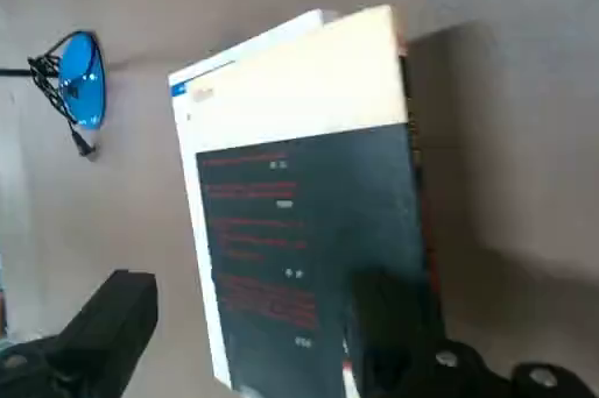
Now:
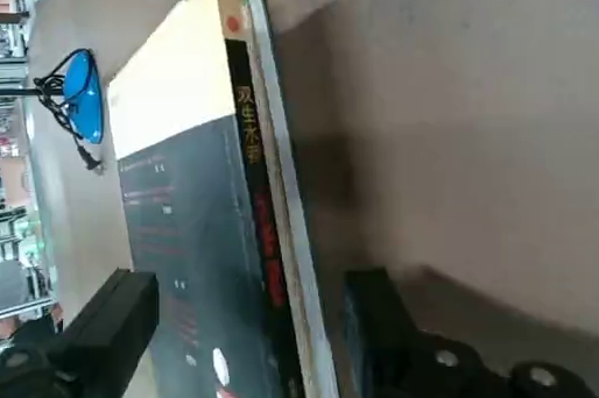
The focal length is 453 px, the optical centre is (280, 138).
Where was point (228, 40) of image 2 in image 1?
[401, 56]
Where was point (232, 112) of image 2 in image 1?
[400, 121]
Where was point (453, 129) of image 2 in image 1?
[595, 146]
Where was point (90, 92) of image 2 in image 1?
[92, 76]
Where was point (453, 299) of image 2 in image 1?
[578, 285]
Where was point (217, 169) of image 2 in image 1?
[374, 171]
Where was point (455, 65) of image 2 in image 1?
out of view
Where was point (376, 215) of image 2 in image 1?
[496, 214]
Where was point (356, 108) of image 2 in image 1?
[482, 121]
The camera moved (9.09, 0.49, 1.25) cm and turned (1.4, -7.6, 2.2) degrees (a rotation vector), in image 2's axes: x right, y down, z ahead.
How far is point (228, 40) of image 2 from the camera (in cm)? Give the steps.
Match in image 1: (401, 56)
Lens distortion: small
Without the rotation = (401, 56) rotated by (-1.4, 7.6, -2.2) degrees = (464, 58)
Shift in x = 464 - 228 = 236 px
Pixels from centre = 464 - 280 = 184 px
Depth = (focal length × move right - pixels from centre × move ahead) / shift = (453 × 9.09 - 184 × 1.25) / 236 = (4117.77 - 230) / 236 = 3887.77 / 236 = 16.5 cm
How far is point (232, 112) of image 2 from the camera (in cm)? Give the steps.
Match in image 1: (400, 121)
Lens distortion: small
Without the rotation = (400, 121) rotated by (-1.4, 7.6, -2.2) degrees = (466, 126)
Shift in x = 466 - 232 = 234 px
Pixels from centre = 466 - 280 = 186 px
Depth = (focal length × move right - pixels from centre × move ahead) / shift = (453 × 9.09 - 186 × 1.25) / 234 = (4117.77 - 232.5) / 234 = 3885.27 / 234 = 16.6 cm
